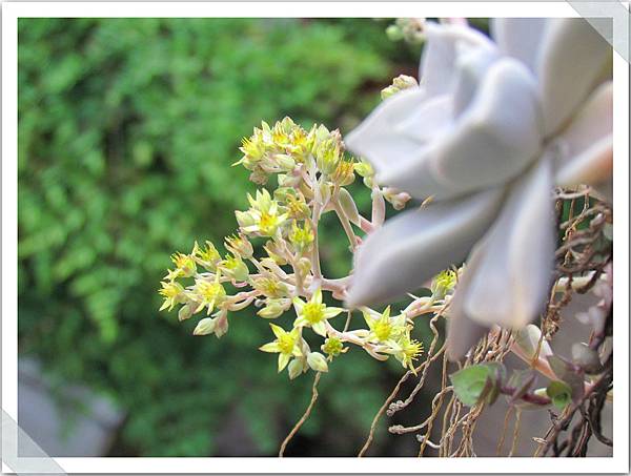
Operator: Give the true size of the flower bud at (399, 85) along its longest axis. Report lengths in inches.
Robot: 0.4in.
Operator: Quick one: is the succulent rosette at (485, 166) under 1.3in wide?
Robot: No.
Operator: Can you estimate how far the flower cluster at (292, 254) is from the succulent rosette at (485, 166), in inches?
Robot: 4.0in.
